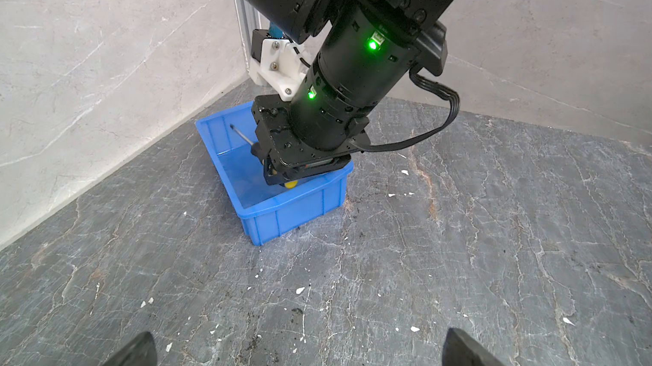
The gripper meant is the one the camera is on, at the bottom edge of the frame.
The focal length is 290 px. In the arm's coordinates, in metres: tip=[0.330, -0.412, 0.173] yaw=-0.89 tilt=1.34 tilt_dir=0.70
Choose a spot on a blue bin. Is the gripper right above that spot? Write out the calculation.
Blue bin: at (270, 208)
Where the gripper would land: below the picture
Error right in the picture ≈ -0.034 m
Error up in the picture ≈ 0.172 m
Picture right, in the arm's axes = (cos(yaw), sin(yaw)) = (cos(-0.89), sin(-0.89)) = (0.629, -0.777)
Picture up, in the arm's axes = (-sin(yaw), cos(yaw)) = (0.777, 0.629)
Move = error right · picture right + error up · picture up = -0.034 · (0.629, -0.777) + 0.172 · (0.777, 0.629) = (0.112, 0.135) m
Goal = tip + move = (0.330, -0.412) + (0.112, 0.135) = (0.442, -0.277) m
Distance to move = √(0.112² + 0.135²) = 0.175 m
Lined up (within 0.02 m)? 0.175 ≥ 0.02, so no
